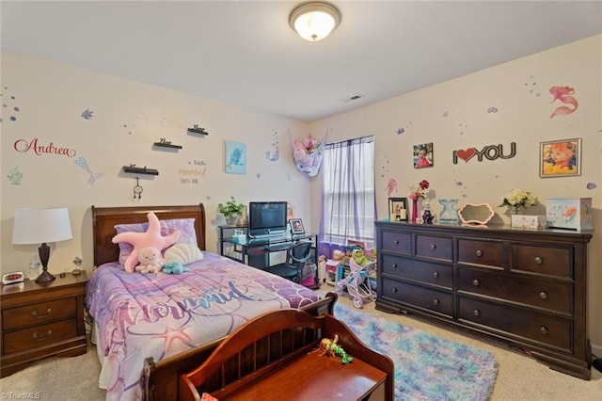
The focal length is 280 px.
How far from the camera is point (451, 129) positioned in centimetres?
302

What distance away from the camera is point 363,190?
388cm

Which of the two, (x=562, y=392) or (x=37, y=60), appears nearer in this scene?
(x=562, y=392)

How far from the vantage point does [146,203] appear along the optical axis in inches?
120

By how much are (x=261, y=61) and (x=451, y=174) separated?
2.28 m

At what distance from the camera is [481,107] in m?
2.81

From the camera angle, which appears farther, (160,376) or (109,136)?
(109,136)

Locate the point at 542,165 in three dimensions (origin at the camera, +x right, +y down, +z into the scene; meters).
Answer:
(2.13, -0.31, 2.47)

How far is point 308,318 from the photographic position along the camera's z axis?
167 cm

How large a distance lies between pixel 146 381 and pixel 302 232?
3.08 metres

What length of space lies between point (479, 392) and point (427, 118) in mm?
2605

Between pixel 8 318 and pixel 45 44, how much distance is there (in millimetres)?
2132

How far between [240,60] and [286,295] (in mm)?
2054

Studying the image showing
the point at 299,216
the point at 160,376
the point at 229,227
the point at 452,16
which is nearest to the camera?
the point at 160,376

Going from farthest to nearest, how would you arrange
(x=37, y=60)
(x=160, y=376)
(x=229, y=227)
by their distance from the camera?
(x=229, y=227) > (x=37, y=60) > (x=160, y=376)

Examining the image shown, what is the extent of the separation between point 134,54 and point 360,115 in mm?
2698

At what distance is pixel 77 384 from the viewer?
1.92 metres

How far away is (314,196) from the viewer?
4617 millimetres

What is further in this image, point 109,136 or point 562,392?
point 109,136

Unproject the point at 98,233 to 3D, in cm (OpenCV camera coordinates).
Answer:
(-195, 32, 270)

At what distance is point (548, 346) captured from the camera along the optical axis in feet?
6.92

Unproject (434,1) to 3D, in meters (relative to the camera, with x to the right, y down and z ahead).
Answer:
(0.84, -1.26, 1.77)

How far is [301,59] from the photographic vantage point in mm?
2508
